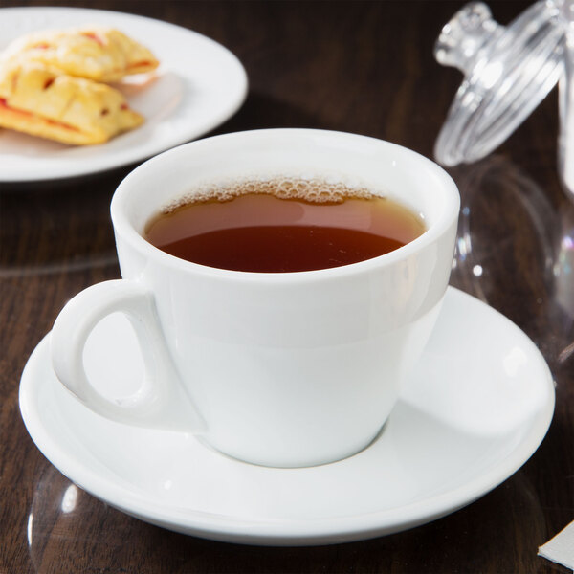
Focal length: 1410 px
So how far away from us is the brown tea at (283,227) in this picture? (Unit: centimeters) Approximately 39.8 centimetres
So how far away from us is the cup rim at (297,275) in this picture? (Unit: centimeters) Approximately 33.8 centimetres
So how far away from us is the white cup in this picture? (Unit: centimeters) Approximately 34.4 centimetres
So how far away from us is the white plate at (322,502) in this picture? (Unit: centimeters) Approximately 35.9 centimetres
